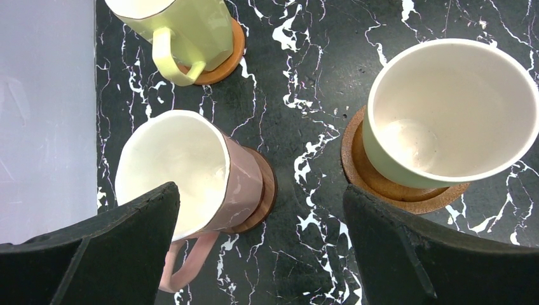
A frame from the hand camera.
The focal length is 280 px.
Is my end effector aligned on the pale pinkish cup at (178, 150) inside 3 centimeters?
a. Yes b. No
b. No
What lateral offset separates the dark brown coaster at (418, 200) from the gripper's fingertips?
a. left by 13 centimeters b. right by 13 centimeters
b. right by 13 centimeters
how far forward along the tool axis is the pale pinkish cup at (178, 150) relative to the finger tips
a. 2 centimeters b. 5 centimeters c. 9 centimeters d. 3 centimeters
b. 5 centimeters
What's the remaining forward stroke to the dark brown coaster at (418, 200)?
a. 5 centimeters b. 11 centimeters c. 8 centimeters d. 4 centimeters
d. 4 centimeters
